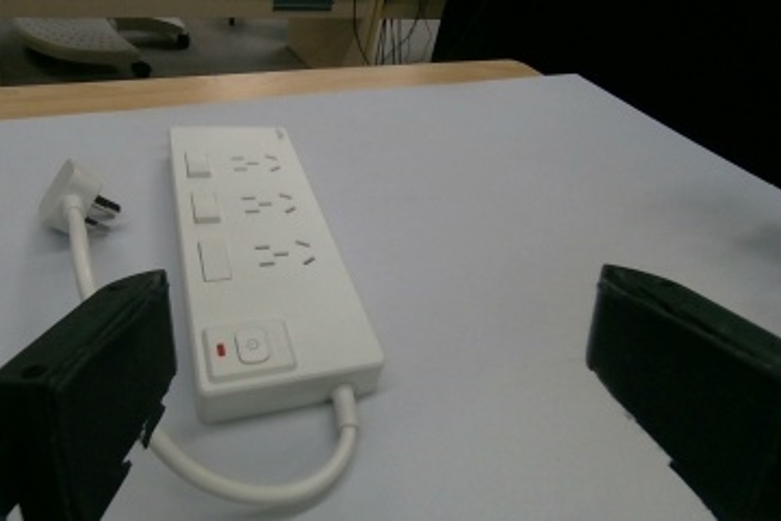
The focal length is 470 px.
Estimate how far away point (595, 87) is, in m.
0.636
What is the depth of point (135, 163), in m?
0.333
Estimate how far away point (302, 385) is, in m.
0.211
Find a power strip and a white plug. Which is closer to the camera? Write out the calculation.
Power strip: pixel (283, 337), depth ~ 21.7 cm
White plug: pixel (74, 189), depth ~ 25.1 cm
Compare the depths: 21.7 < 25.1
Closer to the camera: power strip
